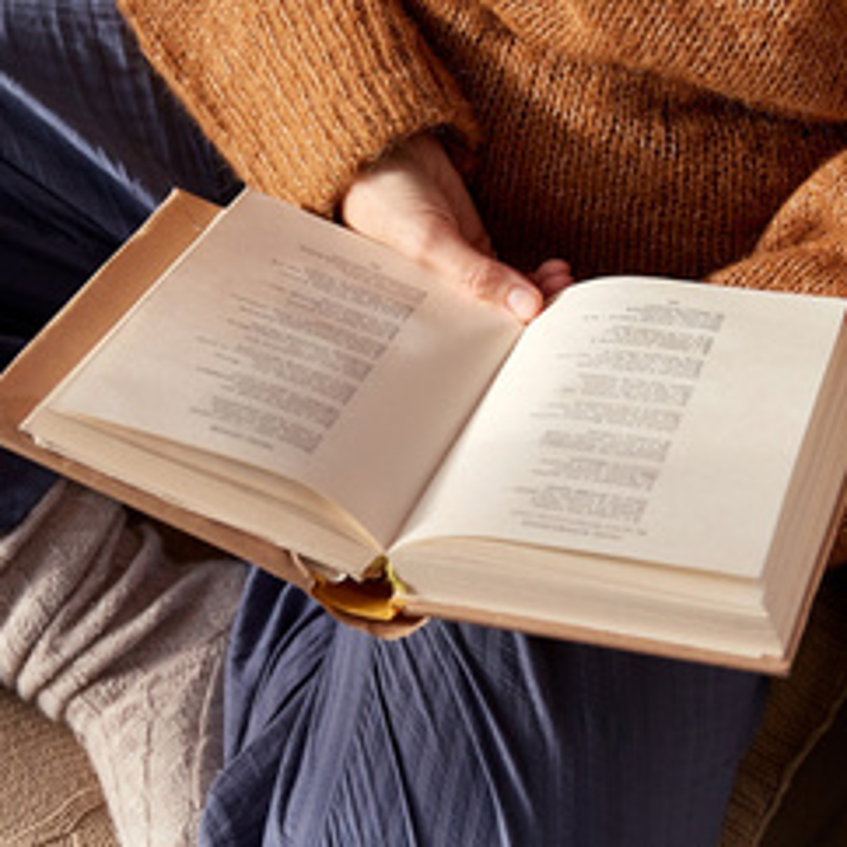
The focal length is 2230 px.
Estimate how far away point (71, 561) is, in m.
0.83
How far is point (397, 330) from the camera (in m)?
0.69
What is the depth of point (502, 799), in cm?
70.4
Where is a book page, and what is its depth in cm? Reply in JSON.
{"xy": [299, 362], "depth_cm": 66.0}
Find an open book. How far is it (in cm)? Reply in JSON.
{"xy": [460, 432], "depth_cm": 66.9}
